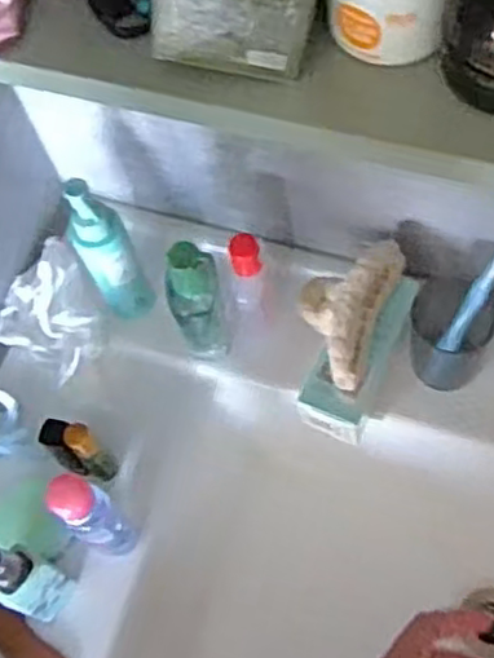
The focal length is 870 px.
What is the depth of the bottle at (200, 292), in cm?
65.2
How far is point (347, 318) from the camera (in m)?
0.642
